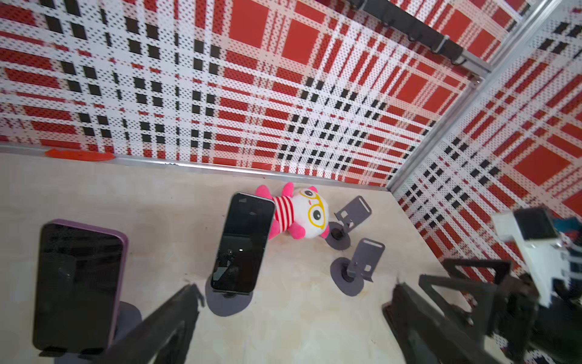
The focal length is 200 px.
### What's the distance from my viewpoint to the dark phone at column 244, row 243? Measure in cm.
31.9 cm

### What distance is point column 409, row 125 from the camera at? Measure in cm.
69.2 cm

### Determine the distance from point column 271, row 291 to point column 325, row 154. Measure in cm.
44.7 cm

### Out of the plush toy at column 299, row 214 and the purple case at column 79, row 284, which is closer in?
the purple case

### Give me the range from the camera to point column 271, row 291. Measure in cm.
40.0 cm

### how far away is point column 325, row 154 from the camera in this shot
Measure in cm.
70.8 cm

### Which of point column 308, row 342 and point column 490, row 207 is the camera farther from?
point column 490, row 207

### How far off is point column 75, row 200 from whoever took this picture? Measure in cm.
39.0 cm

